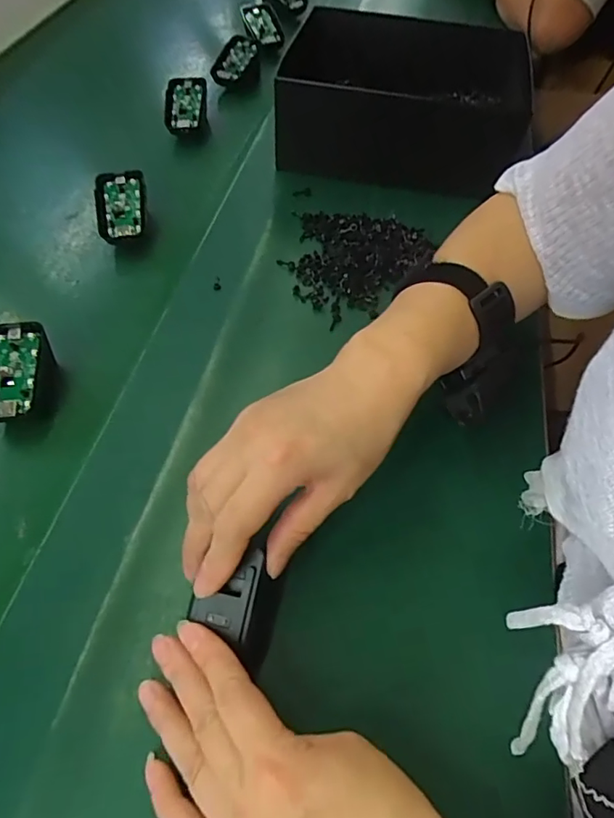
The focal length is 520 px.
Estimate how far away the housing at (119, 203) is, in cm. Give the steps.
Edges: (117, 173), (117, 244)
Actual span: about 6.4 cm
Span in the image = 244 - 173 = 71 px
Distance from the camera = focal length * actual span / span in the image = 520 * 6.4 / 71 = 46.9 cm
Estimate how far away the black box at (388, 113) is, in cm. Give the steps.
Edges: (274, 87), (531, 118)
Actual span: about 27.5 cm
Span in the image = sqrt((531 - 274)^2 + (118 - 87)^2) = 259 px
Distance from the camera = focal length * actual span / span in the image = 520 * 27.5 / 259 = 55.2 cm
